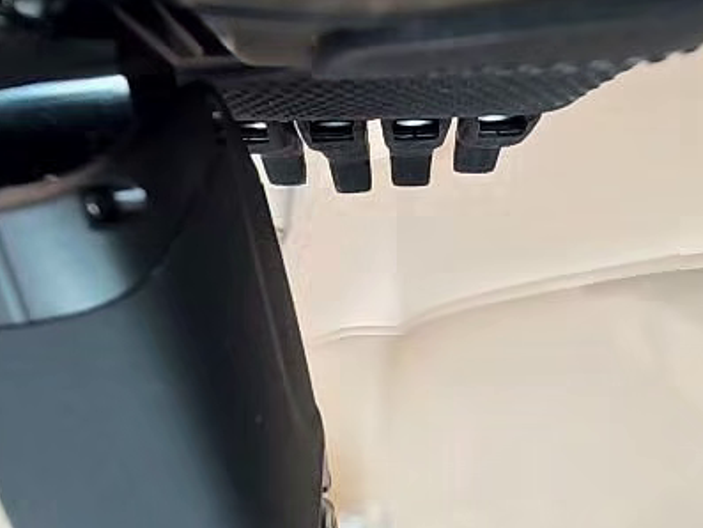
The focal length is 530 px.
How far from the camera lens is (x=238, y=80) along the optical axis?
66 millimetres

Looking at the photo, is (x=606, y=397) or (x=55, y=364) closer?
(x=55, y=364)

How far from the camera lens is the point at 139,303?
0.046m

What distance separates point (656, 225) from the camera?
0.968ft

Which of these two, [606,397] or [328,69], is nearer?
[328,69]

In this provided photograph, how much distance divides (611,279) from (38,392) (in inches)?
12.36

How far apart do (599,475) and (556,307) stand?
0.098 meters

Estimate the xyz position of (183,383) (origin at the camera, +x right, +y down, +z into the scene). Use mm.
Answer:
(-16, 12, 51)

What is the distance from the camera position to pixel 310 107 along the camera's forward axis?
76 mm

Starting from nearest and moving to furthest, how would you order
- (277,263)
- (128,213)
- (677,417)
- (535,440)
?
(128,213)
(277,263)
(677,417)
(535,440)

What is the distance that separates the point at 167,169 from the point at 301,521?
0.153 feet

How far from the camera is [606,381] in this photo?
28.9cm

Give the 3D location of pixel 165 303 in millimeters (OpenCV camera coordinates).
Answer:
(-17, 4, 48)

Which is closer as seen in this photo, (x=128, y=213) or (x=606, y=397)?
(x=128, y=213)

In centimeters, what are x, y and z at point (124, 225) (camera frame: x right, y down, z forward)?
(-1.9, -0.3, 4.4)

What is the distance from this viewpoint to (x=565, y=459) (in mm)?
295

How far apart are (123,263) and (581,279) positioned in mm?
320

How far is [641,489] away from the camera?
0.258 metres

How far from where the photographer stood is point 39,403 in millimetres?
48

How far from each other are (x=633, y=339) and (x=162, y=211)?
29.5 cm

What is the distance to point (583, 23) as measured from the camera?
1.83 inches

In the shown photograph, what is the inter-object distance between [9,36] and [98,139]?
0.012 m

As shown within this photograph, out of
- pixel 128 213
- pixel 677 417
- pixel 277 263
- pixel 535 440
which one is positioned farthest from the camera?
pixel 535 440
